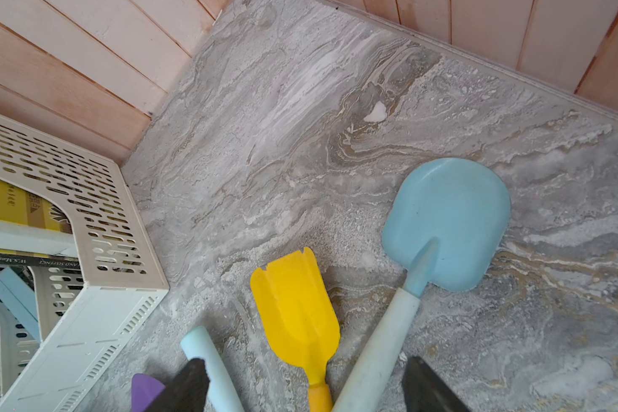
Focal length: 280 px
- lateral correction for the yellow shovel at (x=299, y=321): left
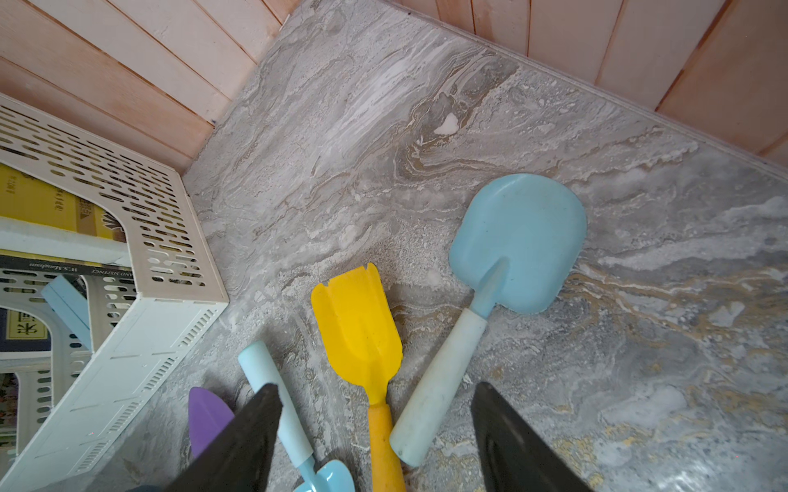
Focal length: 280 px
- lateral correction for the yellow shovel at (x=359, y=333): left
